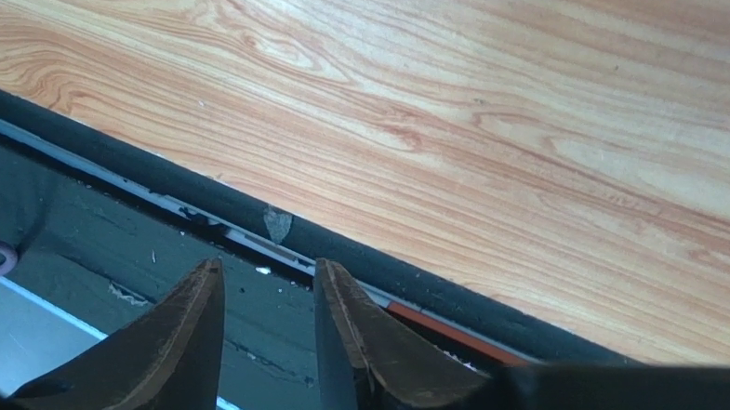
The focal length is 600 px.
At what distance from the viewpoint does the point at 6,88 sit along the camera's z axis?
301mm

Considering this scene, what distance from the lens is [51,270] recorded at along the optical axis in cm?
36.7

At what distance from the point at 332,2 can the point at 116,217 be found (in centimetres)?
18.3

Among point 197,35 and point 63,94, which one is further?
point 63,94

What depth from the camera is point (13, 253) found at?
37.0cm

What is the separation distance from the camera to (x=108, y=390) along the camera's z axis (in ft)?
0.215

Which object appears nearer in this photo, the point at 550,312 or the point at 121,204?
the point at 550,312

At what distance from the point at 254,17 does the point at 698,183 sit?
6.39 inches

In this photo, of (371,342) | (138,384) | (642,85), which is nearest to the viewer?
(138,384)

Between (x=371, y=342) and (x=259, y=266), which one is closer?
(x=371, y=342)

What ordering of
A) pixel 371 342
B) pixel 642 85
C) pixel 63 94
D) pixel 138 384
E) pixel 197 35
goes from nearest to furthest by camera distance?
pixel 138 384
pixel 371 342
pixel 642 85
pixel 197 35
pixel 63 94

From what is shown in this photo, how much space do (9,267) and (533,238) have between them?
34.0cm

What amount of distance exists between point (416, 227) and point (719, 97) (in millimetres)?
110

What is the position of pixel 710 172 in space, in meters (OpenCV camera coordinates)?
(0.105, -0.010, 0.203)

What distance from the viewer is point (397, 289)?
0.964 ft

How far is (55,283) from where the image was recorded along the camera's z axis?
0.372m

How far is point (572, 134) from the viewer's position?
21.1cm

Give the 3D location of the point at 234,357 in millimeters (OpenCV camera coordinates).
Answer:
(-75, 88, 338)

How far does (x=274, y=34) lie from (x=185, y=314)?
0.156 metres

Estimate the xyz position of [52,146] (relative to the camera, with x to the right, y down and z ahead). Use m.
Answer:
(-0.187, -0.035, 0.334)

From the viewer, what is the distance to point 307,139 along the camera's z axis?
250 millimetres

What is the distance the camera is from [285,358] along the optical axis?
0.324m

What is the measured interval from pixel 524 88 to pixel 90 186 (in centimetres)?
23.2
